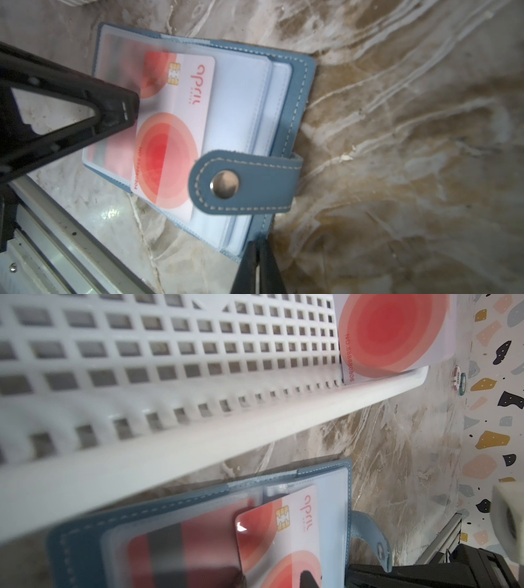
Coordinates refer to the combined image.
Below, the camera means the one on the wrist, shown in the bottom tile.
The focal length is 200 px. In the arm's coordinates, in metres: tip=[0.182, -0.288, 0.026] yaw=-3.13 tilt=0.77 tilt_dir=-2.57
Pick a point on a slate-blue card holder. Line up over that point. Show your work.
Slate-blue card holder: pixel (75, 562)
Where the gripper would land: (258, 577)
Error right in the picture ≈ -0.065 m
Error up in the picture ≈ 0.028 m
Picture right, in the arm's axes = (cos(yaw), sin(yaw)) = (cos(-3.13), sin(-3.13)) = (-1.000, -0.012)
Picture up, in the arm's axes = (-sin(yaw), cos(yaw)) = (0.012, -1.000)
Move = error right × picture right + error up × picture up = -0.065 × (-1.000, -0.012) + 0.028 × (0.012, -1.000) = (0.065, -0.027) m
Target = tip + move = (0.182, -0.288) + (0.065, -0.027) = (0.247, -0.315) m
Distance to move = √(0.065² + (-0.027)²) = 0.070 m
Lined up before moving (within 0.02 m)? 0.070 ≥ 0.02, so no
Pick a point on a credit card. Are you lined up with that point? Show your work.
Credit card: pixel (296, 531)
Where the gripper would land: (258, 577)
Error right in the picture ≈ 0.026 m
Error up in the picture ≈ 0.017 m
Picture right, in the arm's axes = (cos(yaw), sin(yaw)) = (cos(-3.13), sin(-3.13)) = (-1.000, -0.012)
Picture up, in the arm's axes = (-sin(yaw), cos(yaw)) = (0.012, -1.000)
Move = error right × picture right + error up × picture up = 0.026 × (-1.000, -0.012) + 0.017 × (0.012, -1.000) = (-0.026, -0.017) m
Target = tip + move = (0.182, -0.288) + (-0.026, -0.017) = (0.156, -0.305) m
Distance to move = √((-0.026)² + (-0.017)²) = 0.031 m
Lined up (within 0.02 m)? 0.031 ≥ 0.02, so no
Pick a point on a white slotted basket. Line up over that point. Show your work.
White slotted basket: pixel (174, 360)
Where the gripper would land: (258, 577)
Error right in the picture ≈ -0.034 m
Error up in the picture ≈ 0.091 m
Picture right, in the arm's axes = (cos(yaw), sin(yaw)) = (cos(-3.13), sin(-3.13)) = (-1.000, -0.012)
Picture up, in the arm's axes = (-sin(yaw), cos(yaw)) = (0.012, -1.000)
Move = error right × picture right + error up × picture up = -0.034 × (-1.000, -0.012) + 0.091 × (0.012, -1.000) = (0.035, -0.091) m
Target = tip + move = (0.182, -0.288) + (0.035, -0.091) = (0.217, -0.379) m
Distance to move = √(0.035² + (-0.091)²) = 0.097 m
Lined up before moving (within 0.02 m)? 0.097 ≥ 0.02, so no
